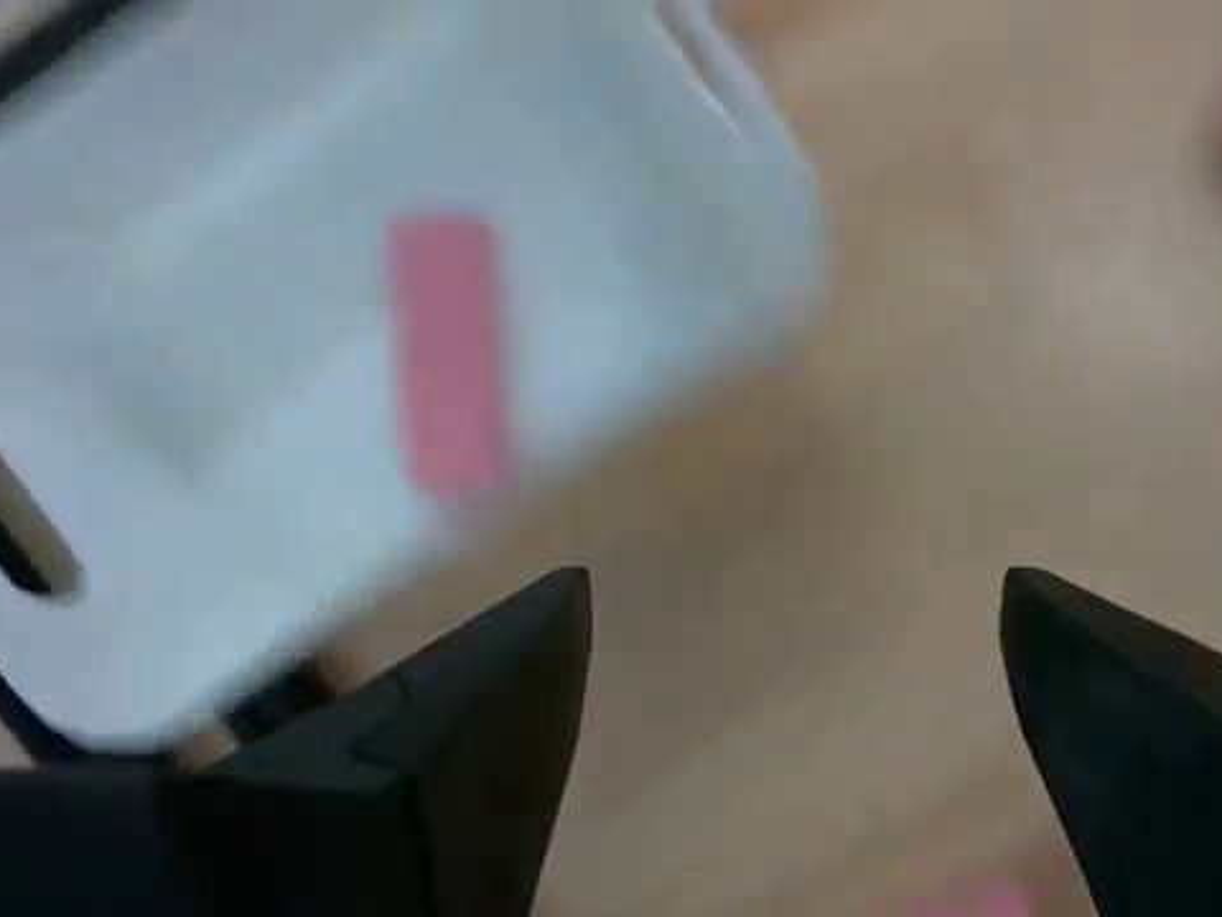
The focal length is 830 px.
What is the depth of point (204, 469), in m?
0.242
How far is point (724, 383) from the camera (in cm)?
24.1
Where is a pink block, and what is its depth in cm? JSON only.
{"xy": [444, 245], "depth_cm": 23.8}
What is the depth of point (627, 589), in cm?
24.7
